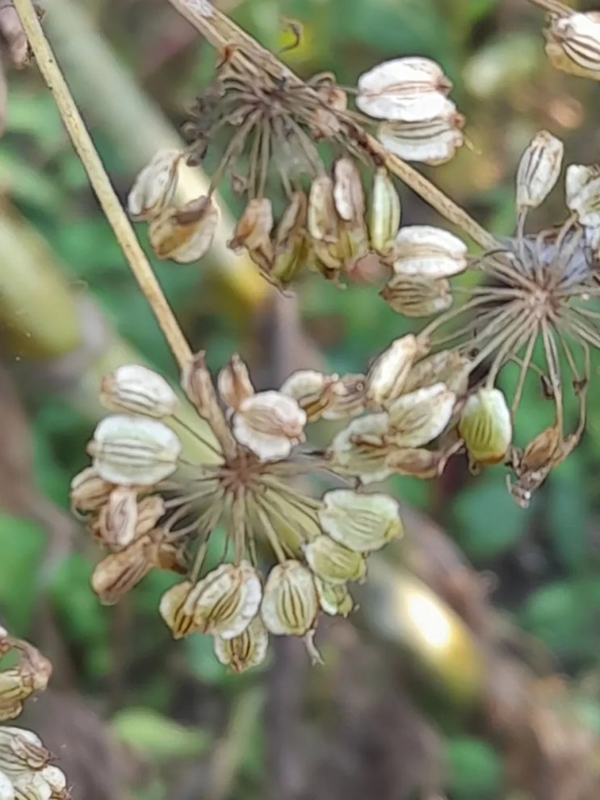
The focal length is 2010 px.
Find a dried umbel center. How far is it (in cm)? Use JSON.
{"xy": [242, 498], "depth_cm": 12.2}
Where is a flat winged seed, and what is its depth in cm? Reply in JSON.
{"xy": [403, 90], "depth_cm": 12.3}
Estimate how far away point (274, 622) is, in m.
0.122
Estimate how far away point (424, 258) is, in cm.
12.0
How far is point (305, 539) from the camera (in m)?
0.122
